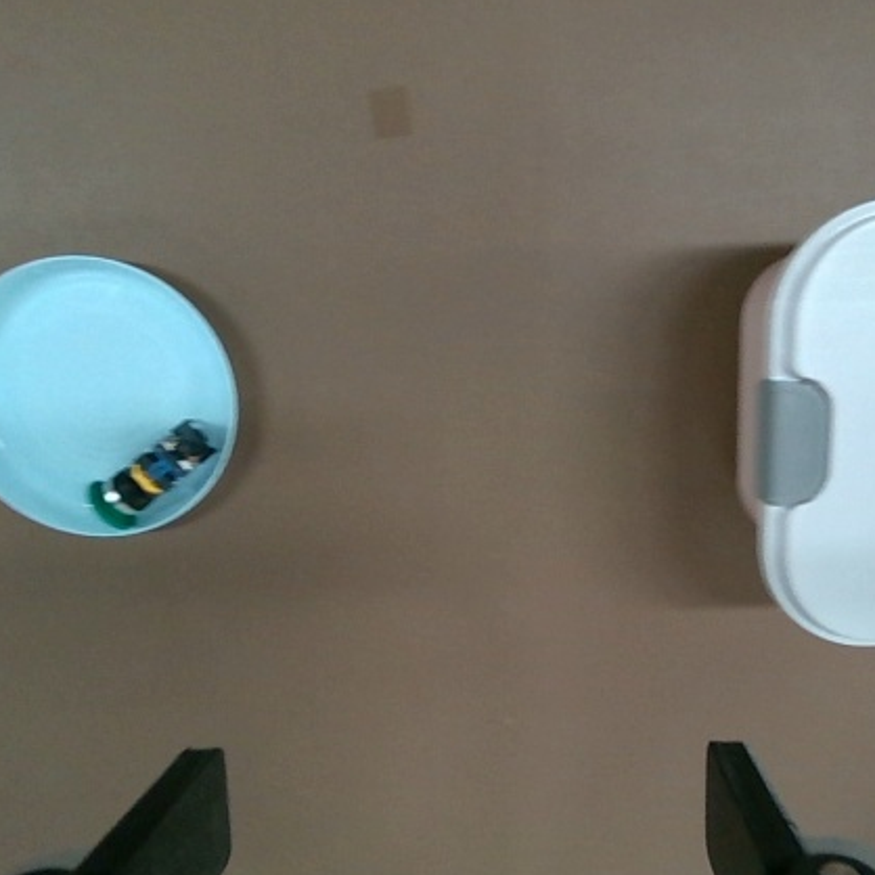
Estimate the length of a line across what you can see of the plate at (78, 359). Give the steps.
True size ≈ 18.3 cm
Edge pixels: (90, 258), (90, 534)
Size in the image = 534 − 258 = 276 px
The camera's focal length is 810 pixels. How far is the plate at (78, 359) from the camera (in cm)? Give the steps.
Depth = focal length × true size / size in the image = 810 × 18.3 / 276 = 53.7 cm
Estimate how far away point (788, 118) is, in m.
0.521
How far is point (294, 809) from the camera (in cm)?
61.4
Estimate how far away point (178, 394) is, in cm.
54.1
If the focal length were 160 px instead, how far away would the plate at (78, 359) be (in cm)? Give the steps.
Depth = focal length × true size / size in the image = 160 × 18.3 / 276 = 10.6 cm
